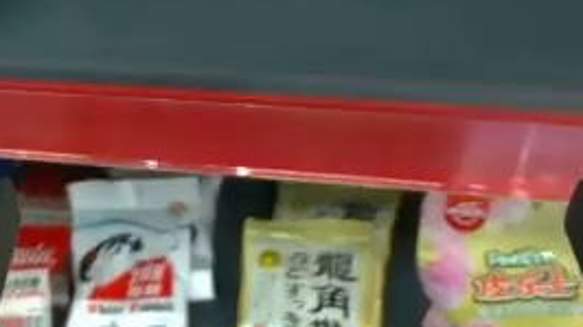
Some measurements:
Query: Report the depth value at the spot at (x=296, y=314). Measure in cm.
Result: 69.2 cm.
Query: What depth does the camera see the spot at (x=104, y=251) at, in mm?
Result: 729 mm.
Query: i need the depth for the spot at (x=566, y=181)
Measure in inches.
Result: 12.7 in.
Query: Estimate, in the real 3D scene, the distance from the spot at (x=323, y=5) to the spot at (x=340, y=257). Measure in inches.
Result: 15.9 in.
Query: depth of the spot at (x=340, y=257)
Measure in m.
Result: 0.731 m.
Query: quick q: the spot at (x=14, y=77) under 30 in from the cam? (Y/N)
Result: Y.
